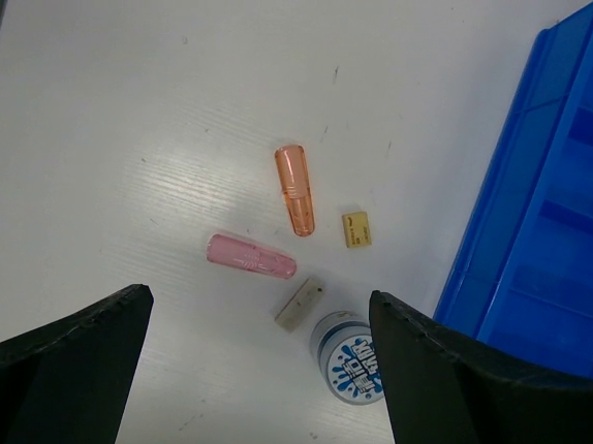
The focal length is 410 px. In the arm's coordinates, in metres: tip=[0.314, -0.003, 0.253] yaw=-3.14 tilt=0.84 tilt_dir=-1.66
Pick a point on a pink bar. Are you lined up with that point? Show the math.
Pink bar: pixel (228, 252)
Going straight down, the gripper lands at: (244, 256)
Error right in the image ≈ -0.014 m
Error up in the image ≈ 0.004 m
Image right, in the arm's axes = (cos(yaw), sin(yaw)) = (cos(-3.14), sin(-3.14)) = (-1.000, -0.002)
Image up, in the arm's axes = (-sin(yaw), cos(yaw)) = (0.002, -1.000)
Move = error right · image right + error up · image up = -0.014 · (-1.000, -0.002) + 0.004 · (0.002, -1.000) = (0.014, -0.004) m
Target = tip + move = (0.314, -0.003) + (0.014, -0.004) = (0.328, -0.007) m
Distance to move = √(0.014² + (-0.004)²) = 0.015 m
Lined up (within 0.02 m)? 0.015 < 0.02, so yes
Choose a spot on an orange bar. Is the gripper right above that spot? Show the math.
Orange bar: pixel (290, 157)
Going straight down, the gripper lands at: (244, 256)
Error right in the image ≈ 0.042 m
Error up in the image ≈ 0.091 m
Image right, in the arm's axes = (cos(yaw), sin(yaw)) = (cos(-3.14), sin(-3.14)) = (-1.000, -0.002)
Image up, in the arm's axes = (-sin(yaw), cos(yaw)) = (0.002, -1.000)
Move = error right · image right + error up · image up = 0.042 · (-1.000, -0.002) + 0.091 · (0.002, -1.000) = (-0.042, -0.091) m
Target = tip + move = (0.314, -0.003) + (-0.042, -0.091) = (0.272, -0.094) m
Distance to move = √((-0.042)² + (-0.091)²) = 0.100 m
Lined up (within 0.02 m)? 0.100 ≥ 0.02, so no
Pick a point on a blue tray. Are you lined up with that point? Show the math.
Blue tray: pixel (525, 288)
Going straight down, the gripper lands at: (244, 256)
Error right in the image ≈ 0.286 m
Error up in the image ≈ -0.032 m
Image right, in the arm's axes = (cos(yaw), sin(yaw)) = (cos(-3.14), sin(-3.14)) = (-1.000, -0.002)
Image up, in the arm's axes = (-sin(yaw), cos(yaw)) = (0.002, -1.000)
Move = error right · image right + error up · image up = 0.286 · (-1.000, -0.002) + (-0.032) · (0.002, -1.000) = (-0.286, 0.031) m
Target = tip + move = (0.314, -0.003) + (-0.286, 0.031) = (0.028, 0.028) m
Distance to move = √((-0.286)² + 0.031²) = 0.288 m
Lined up (within 0.02 m)? 0.288 ≥ 0.02, so no
